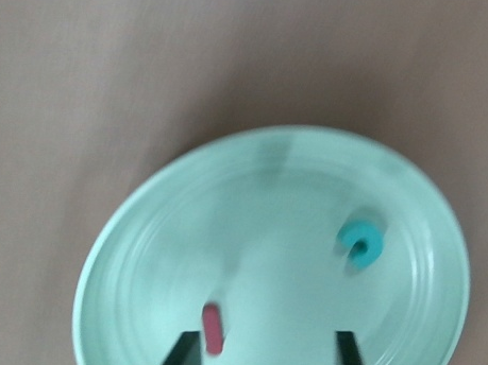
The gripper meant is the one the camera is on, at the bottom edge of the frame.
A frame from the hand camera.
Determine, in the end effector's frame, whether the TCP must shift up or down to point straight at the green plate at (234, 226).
Up

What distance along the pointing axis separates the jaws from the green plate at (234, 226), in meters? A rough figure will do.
Around 0.04 meters

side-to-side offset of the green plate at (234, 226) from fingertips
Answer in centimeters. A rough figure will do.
2 centimeters left

